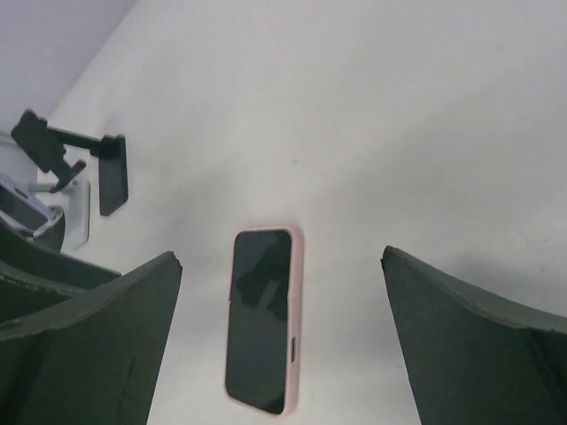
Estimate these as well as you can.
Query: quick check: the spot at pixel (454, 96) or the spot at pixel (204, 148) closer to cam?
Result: The spot at pixel (454, 96).
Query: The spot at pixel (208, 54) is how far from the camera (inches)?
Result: Around 16.6 inches.
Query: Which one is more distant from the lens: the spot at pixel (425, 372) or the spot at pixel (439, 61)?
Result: The spot at pixel (439, 61).
